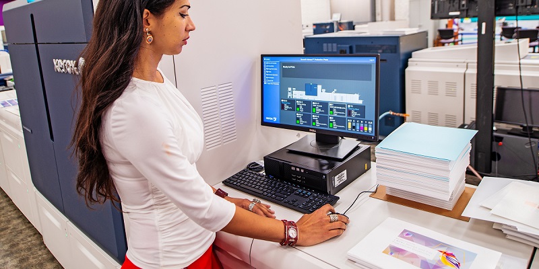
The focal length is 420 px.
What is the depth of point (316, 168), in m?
1.489
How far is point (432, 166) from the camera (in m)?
1.279
